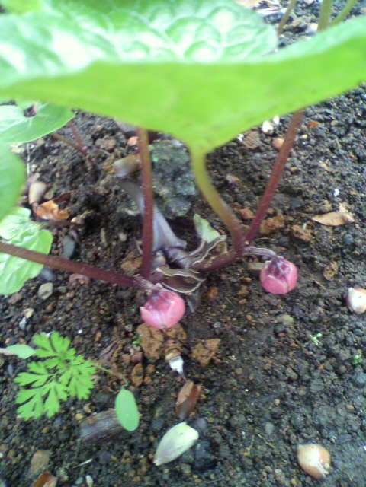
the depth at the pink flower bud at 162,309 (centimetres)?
25.7 cm
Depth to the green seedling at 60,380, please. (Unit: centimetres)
25.4 cm
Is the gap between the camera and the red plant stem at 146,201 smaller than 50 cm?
yes
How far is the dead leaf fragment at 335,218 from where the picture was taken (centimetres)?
30.6 cm
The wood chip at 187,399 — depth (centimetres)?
26.7 cm
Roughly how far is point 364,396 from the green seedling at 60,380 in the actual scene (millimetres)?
109 mm
